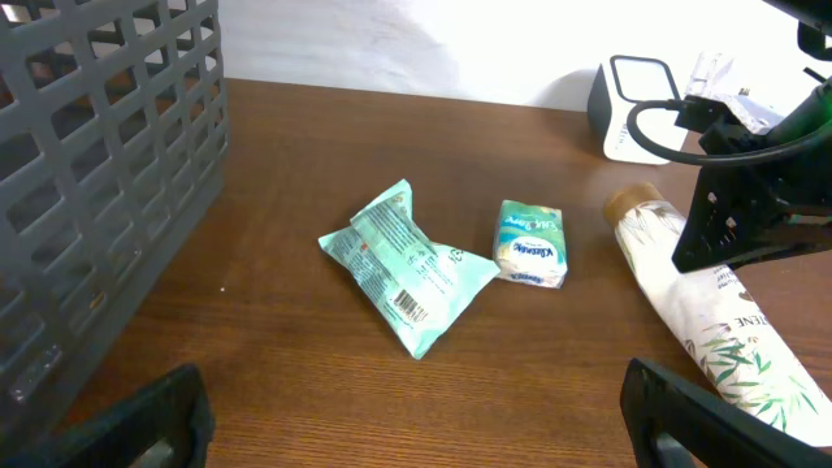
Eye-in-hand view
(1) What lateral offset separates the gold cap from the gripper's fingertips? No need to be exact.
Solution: Best guess: 18 cm right.
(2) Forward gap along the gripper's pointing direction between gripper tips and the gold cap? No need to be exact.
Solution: It's 24 cm.
